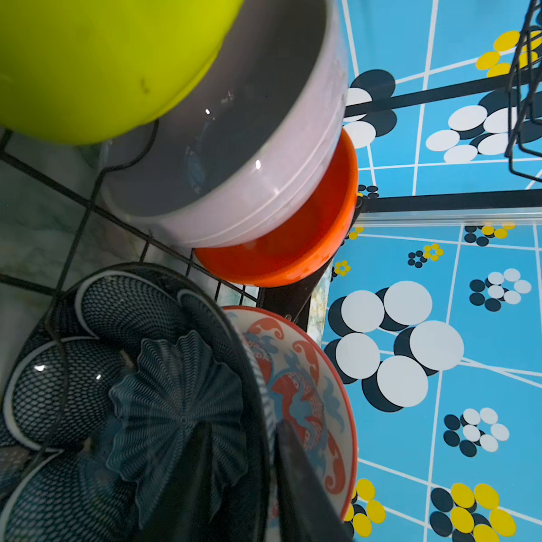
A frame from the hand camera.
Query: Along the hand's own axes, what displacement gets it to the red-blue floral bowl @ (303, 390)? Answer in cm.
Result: right by 3.9, down by 5.0, forward by 6.5
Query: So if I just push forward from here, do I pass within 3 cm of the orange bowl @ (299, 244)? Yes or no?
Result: no
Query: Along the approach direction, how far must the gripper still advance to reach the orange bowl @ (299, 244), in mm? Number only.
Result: 90
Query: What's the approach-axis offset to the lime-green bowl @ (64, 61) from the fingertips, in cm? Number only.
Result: 1.2
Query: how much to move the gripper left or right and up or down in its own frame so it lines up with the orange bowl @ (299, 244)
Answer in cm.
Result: right by 3.4, up by 2.4
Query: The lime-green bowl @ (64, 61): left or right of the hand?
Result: left
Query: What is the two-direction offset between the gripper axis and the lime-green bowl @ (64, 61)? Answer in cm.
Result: left by 3.6, up by 9.5
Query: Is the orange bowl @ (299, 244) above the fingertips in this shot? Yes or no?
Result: yes
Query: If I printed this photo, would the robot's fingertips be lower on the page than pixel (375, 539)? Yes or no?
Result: no
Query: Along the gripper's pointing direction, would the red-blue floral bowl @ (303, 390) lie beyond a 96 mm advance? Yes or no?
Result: no
